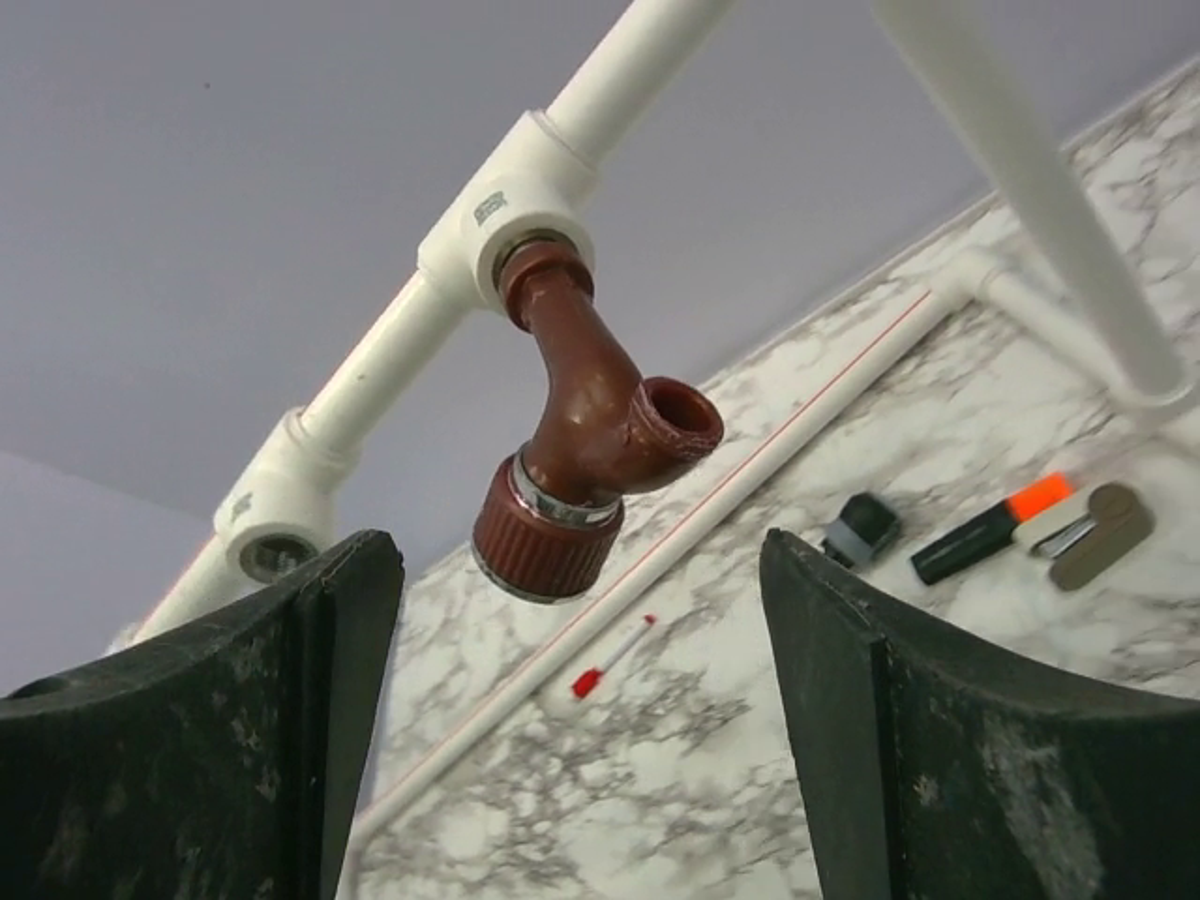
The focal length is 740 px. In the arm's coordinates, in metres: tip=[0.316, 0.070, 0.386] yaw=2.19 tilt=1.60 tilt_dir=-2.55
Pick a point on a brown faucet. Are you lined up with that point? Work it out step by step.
Brown faucet: at (619, 432)
Going straight down, the gripper lands at: (1172, 868)
Gap right in the picture ≈ 0.017 m (measured in the arm's xy plane; from this camera angle, the point appears left of the landing spot)
Gap up in the picture ≈ 0.020 m
Picture right, in the arm's axes = (cos(yaw), sin(yaw)) = (cos(2.19), sin(2.19)) = (-0.580, 0.814)
Picture up, in the arm's axes = (-sin(yaw), cos(yaw)) = (-0.814, -0.580)
Move = gap right * picture right + gap up * picture up = 0.017 * (-0.580, 0.814) + 0.020 * (-0.814, -0.580) = (-0.026, 0.002) m
Goal = tip + move = (0.316, 0.070) + (-0.026, 0.002) = (0.290, 0.072) m
Distance to move = sqrt((-0.026)^2 + 0.002^2) = 0.026 m
Lined up (within 0.02 m)? 0.026 >= 0.02, so no
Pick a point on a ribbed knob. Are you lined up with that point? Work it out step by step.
Ribbed knob: at (544, 561)
Going straight down, the gripper lands at: (1172, 868)
Gap right in the picture ≈ -0.029 m
Gap up in the picture ≈ 0.018 m
Picture right, in the arm's axes = (cos(yaw), sin(yaw)) = (cos(2.19), sin(2.19)) = (-0.580, 0.814)
Picture up, in the arm's axes = (-sin(yaw), cos(yaw)) = (-0.814, -0.580)
Move = gap right * picture right + gap up * picture up = -0.029 * (-0.580, 0.814) + 0.018 * (-0.814, -0.580) = (0.002, -0.034) m
Goal = tip + move = (0.316, 0.070) + (0.002, -0.034) = (0.318, 0.036) m
Distance to move = sqrt(0.002^2 + (-0.034)^2) = 0.034 m
Lined up (within 0.02 m)? 0.034 >= 0.02, so no
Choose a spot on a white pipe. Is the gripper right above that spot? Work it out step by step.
White pipe: at (957, 64)
Going straight down, the gripper lands at: (1172, 868)
Gap right in the picture ≈ 0.109 m (measured in the arm's xy plane; from this camera angle, the point appears left of the landing spot)
Gap up in the picture ≈ 0.178 m
Picture right, in the arm's axes = (cos(yaw), sin(yaw)) = (cos(2.19), sin(2.19)) = (-0.580, 0.814)
Picture up, in the arm's axes = (-sin(yaw), cos(yaw)) = (-0.814, -0.580)
Move = gap right * picture right + gap up * picture up = 0.109 * (-0.580, 0.814) + 0.178 * (-0.814, -0.580) = (-0.208, -0.015) m
Goal = tip + move = (0.316, 0.070) + (-0.208, -0.015) = (0.108, 0.055) m
Distance to move = sqrt((-0.208)^2 + (-0.015)^2) = 0.209 m
Lined up (within 0.02 m)? 0.209 >= 0.02, so no
